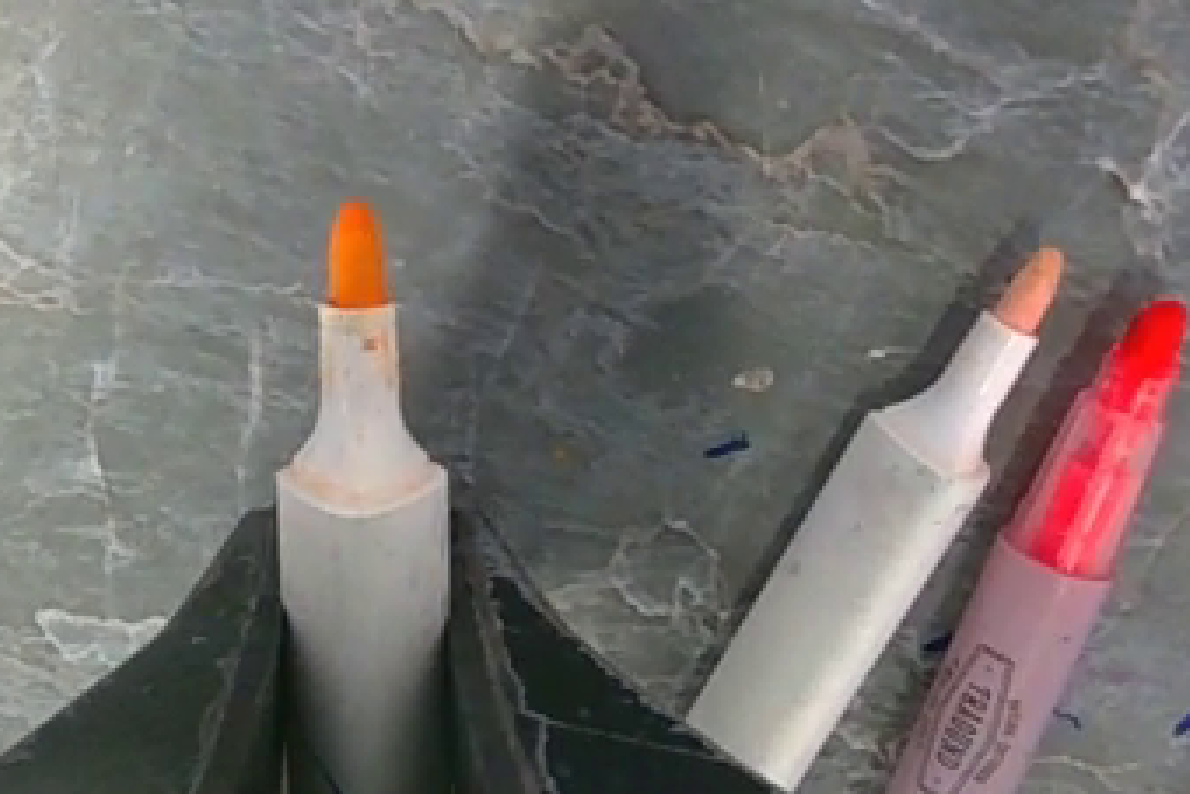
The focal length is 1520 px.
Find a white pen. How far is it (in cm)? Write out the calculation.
Position in the image: (904, 484)
Endpoints: (835, 470), (953, 539)
Size in the image = √((953 − 835)² + (539 − 470)²) = 137 px
Actual size ≈ 1.2 cm
Distance = focal length × actual size ÷ size in the image = 1520 × 1.2 ÷ 137 = 13.3 cm
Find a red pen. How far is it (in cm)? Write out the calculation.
Position in the image: (1048, 571)
Endpoints: (1000, 538), (1108, 588)
Size in the image = √((1108 − 1000)² + (588 − 538)²) = 119 px
Actual size ≈ 1.0 cm
Distance = focal length × actual size ÷ size in the image = 1520 × 1.0 ÷ 119 = 12.8 cm
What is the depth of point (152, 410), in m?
0.150
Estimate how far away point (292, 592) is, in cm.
12.1
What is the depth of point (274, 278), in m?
0.144
